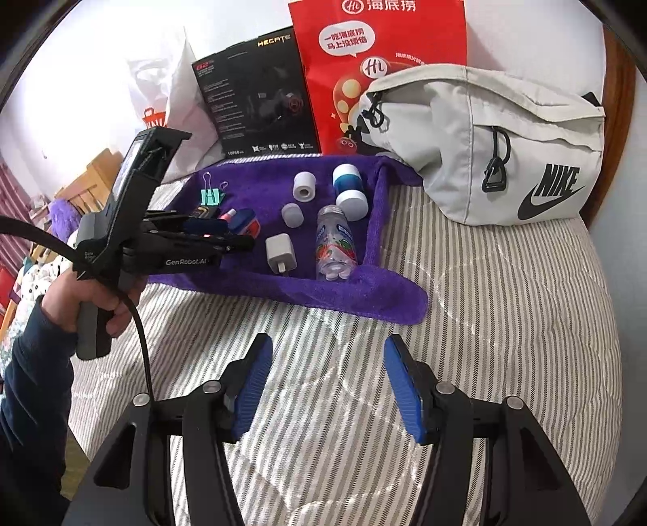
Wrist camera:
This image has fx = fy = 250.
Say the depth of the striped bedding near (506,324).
0.186 meters.
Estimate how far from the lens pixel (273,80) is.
The camera is 0.296 meters from pixel (273,80).
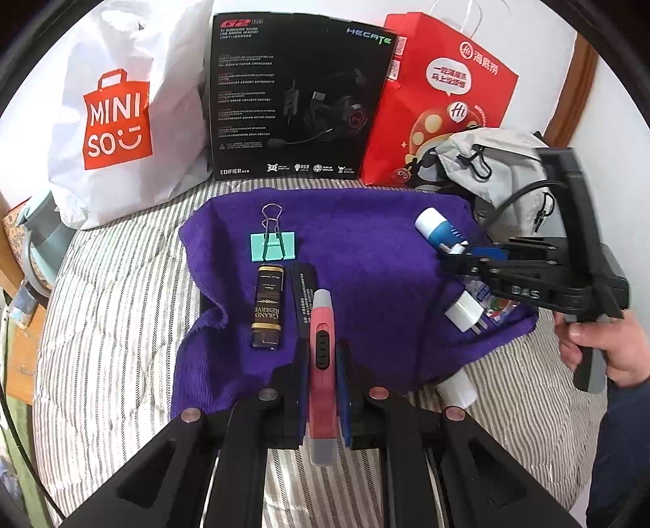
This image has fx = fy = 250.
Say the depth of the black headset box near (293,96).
0.232 meters.
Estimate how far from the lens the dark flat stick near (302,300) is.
The camera is 0.204 meters from the dark flat stick near (302,300).
